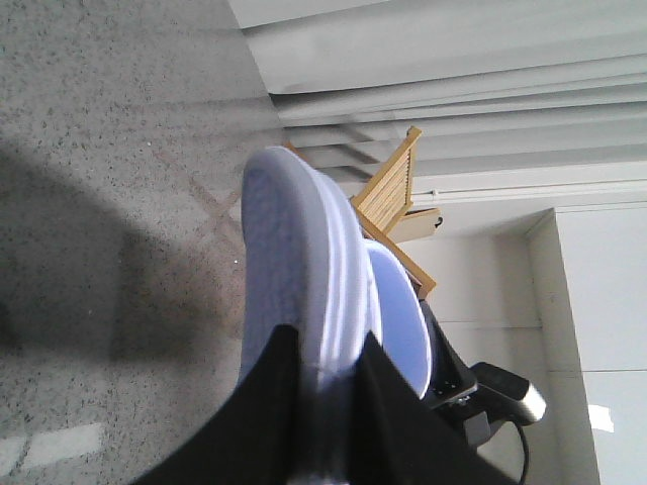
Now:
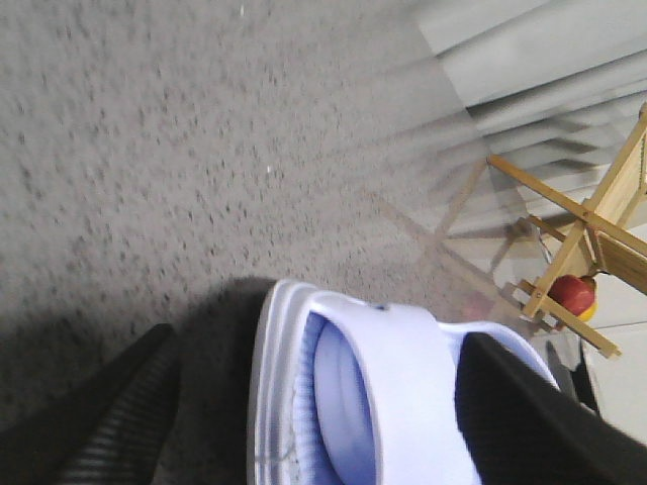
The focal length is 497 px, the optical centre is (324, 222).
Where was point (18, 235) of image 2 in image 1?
out of view
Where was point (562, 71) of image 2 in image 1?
[353, 81]
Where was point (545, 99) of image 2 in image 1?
[338, 104]
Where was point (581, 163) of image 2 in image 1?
[364, 173]
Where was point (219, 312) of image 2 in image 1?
out of view
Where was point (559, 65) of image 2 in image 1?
[350, 74]
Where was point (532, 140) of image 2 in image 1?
[326, 142]
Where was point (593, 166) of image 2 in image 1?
[374, 178]
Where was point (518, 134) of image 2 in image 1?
[315, 133]
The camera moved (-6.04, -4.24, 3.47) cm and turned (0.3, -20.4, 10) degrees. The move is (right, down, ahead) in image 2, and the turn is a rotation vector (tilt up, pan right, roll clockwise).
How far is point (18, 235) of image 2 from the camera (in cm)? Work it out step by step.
Match in image 1: out of view, so can't triangulate
Depth by eye: about 13.2 cm
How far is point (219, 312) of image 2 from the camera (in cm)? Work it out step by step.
Match in image 1: out of view, so can't triangulate
Depth by eye: about 19.4 cm
